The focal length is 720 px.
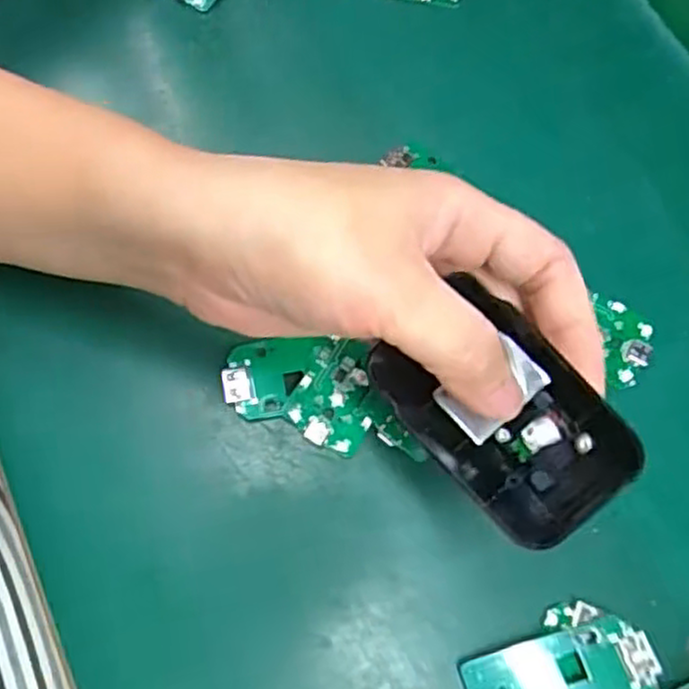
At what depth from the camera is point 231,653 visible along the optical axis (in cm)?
26.5

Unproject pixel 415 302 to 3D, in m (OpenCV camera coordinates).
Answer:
(0.017, -0.011, 0.179)

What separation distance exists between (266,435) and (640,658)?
5.83 inches

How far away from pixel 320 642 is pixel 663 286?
0.194 m

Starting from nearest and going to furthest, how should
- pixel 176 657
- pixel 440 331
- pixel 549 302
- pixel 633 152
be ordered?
pixel 440 331
pixel 549 302
pixel 176 657
pixel 633 152

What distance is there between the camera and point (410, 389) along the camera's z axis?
215 millimetres

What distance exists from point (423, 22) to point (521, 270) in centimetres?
17.8

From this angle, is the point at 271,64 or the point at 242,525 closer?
the point at 242,525

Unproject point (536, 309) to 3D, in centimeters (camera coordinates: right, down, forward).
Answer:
(5.6, -1.1, 21.9)

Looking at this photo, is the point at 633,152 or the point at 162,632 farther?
the point at 633,152

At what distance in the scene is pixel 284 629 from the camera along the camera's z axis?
267 mm

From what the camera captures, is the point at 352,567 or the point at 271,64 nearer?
the point at 352,567

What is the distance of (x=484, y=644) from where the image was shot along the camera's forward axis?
269 mm

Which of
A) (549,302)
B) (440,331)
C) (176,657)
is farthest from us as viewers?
(176,657)

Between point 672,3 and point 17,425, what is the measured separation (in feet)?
4.436

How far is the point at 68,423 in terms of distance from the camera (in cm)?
28.0

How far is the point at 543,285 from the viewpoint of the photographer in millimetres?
216

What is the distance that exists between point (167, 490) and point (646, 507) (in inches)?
7.10

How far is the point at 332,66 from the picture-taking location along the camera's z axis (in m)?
0.336

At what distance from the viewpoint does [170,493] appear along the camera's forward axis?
27.4 centimetres

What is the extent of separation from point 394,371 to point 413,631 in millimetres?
110

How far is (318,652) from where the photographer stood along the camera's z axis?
266 mm

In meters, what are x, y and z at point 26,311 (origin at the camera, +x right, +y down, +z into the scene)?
(-0.135, -0.014, 0.292)
